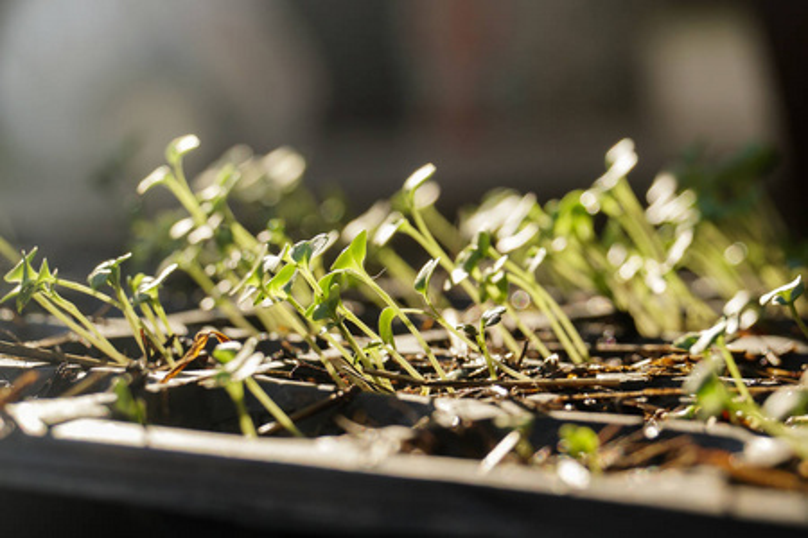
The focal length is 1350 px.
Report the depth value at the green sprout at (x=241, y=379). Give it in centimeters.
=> 37
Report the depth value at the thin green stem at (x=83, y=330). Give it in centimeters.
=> 47
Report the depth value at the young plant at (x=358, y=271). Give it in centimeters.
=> 43
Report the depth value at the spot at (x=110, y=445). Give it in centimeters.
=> 35
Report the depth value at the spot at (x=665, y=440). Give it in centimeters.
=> 37
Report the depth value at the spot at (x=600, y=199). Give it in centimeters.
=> 52
